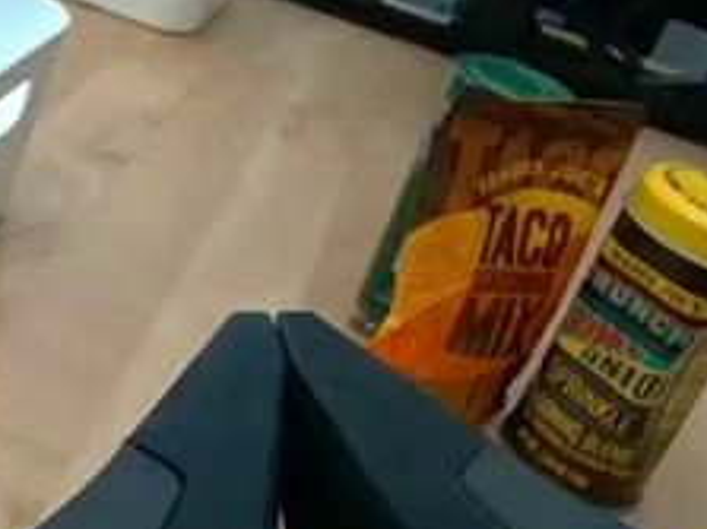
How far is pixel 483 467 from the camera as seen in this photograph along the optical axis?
0.242 feet

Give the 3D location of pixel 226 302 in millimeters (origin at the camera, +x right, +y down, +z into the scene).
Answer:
(-48, 14, 381)

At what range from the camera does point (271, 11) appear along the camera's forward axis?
68.5cm

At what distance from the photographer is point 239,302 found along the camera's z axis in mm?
384

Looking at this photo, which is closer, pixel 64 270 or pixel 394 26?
pixel 64 270

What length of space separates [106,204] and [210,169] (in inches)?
2.71

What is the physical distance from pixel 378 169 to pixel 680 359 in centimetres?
22.9

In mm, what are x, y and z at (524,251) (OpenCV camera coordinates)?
(51, -5, 334)

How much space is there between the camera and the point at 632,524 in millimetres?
362

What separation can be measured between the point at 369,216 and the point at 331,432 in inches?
15.86

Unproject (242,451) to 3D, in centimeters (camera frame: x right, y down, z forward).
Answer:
(-0.8, 1.3, 7.3)

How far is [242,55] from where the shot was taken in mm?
598

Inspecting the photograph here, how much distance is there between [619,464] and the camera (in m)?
0.349

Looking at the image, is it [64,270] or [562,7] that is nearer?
[64,270]

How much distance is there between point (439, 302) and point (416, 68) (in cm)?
37.6

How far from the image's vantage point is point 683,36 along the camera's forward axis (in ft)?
3.416

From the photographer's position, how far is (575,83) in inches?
29.34

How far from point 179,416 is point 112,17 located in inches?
21.43

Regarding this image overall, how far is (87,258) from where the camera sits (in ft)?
1.219

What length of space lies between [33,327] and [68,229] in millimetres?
64

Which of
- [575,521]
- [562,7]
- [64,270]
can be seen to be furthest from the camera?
[562,7]

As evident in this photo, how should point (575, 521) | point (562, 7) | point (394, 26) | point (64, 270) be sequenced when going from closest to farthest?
1. point (575, 521)
2. point (64, 270)
3. point (394, 26)
4. point (562, 7)
